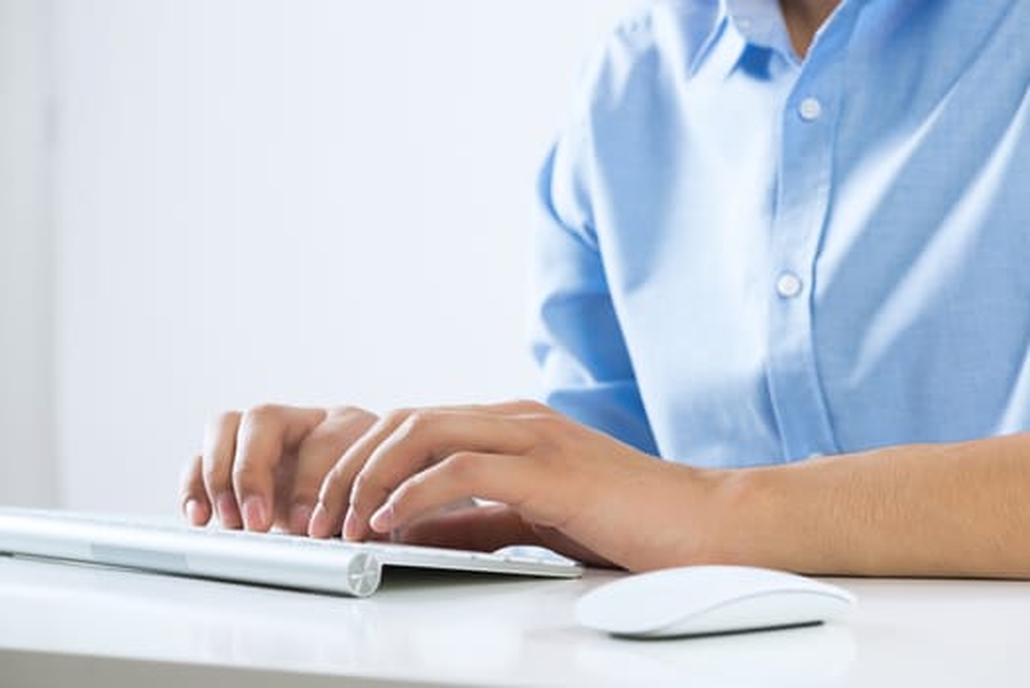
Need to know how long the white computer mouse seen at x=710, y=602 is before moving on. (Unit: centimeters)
11.0
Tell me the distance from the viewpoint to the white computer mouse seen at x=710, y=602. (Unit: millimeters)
956
